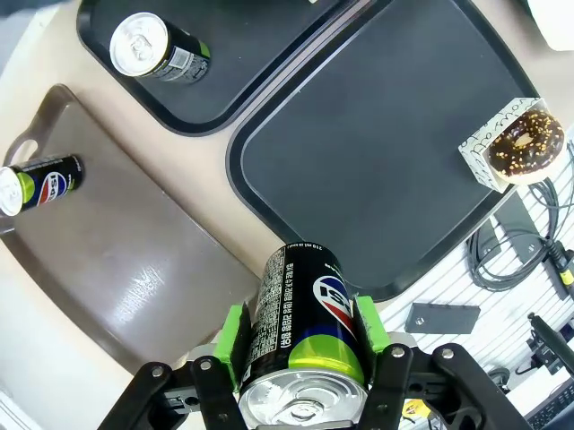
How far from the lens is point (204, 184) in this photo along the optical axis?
1.171ft

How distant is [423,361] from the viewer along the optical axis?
0.092 m

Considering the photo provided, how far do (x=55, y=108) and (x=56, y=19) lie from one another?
5.08 inches

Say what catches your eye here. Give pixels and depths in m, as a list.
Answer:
- chocolate donut (520, 144): 0.259 m
- green-accented drink can (304, 327): 0.110 m
- brown tray (135, 270): 0.394 m

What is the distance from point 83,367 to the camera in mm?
480

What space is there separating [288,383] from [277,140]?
0.910 ft

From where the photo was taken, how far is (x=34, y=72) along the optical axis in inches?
12.44

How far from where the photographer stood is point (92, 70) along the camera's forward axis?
316mm

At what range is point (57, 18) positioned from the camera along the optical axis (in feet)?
0.958

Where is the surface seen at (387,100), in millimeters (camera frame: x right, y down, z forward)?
(105, -125, 315)

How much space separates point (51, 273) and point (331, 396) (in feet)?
1.628

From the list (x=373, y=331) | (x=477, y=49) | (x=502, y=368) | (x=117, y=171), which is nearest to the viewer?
(x=373, y=331)

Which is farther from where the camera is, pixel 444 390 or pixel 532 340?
pixel 532 340

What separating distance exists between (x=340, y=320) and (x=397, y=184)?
0.849 feet

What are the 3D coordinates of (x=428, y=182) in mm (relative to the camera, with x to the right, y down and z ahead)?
(158, -42, 341)

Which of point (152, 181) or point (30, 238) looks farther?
point (30, 238)

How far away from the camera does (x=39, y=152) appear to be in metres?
0.349

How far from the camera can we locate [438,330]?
0.576m
